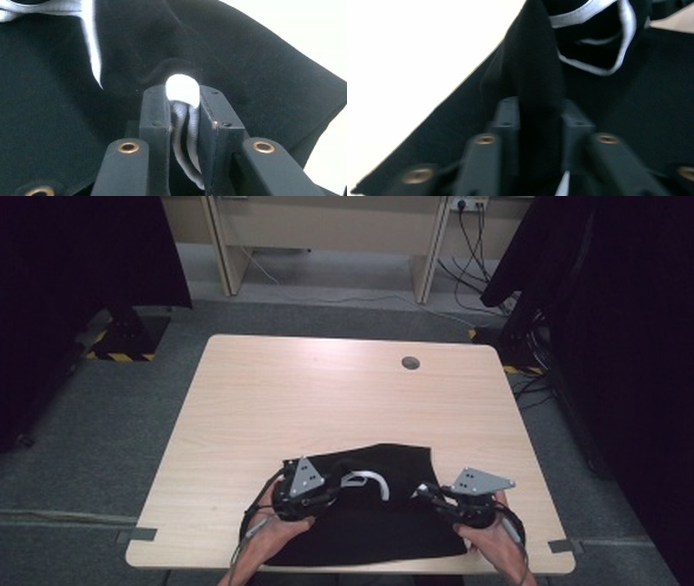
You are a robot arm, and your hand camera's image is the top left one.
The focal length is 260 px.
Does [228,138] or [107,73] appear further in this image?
[107,73]

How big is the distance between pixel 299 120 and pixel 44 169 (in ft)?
0.548

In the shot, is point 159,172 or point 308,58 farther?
point 308,58

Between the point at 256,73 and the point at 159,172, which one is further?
the point at 256,73

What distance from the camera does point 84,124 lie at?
0.590 ft

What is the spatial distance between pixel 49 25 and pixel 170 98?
0.170m

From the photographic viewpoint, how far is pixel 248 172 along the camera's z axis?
0.065 m

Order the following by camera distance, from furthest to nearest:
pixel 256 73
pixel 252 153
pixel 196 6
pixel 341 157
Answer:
pixel 196 6
pixel 256 73
pixel 341 157
pixel 252 153

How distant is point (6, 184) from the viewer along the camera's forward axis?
0.522 ft

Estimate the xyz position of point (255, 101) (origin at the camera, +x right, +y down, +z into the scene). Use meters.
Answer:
(0.055, 0.002, 0.178)

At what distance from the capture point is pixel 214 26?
0.212 metres

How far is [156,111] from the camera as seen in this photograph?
0.083 metres

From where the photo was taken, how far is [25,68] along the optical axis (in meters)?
0.199

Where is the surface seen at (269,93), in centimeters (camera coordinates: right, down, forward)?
(6.5, -0.3, 17.9)

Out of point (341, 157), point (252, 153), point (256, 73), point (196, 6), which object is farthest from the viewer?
point (196, 6)

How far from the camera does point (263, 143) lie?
0.245 feet

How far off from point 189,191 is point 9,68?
6.69 inches

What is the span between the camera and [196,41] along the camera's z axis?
0.198 meters

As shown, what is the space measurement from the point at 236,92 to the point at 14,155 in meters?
0.158

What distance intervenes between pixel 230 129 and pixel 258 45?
14.2 centimetres

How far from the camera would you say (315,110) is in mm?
170

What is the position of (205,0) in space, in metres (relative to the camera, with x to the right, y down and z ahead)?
(0.028, -0.085, 0.224)

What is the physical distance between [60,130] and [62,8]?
0.104 meters
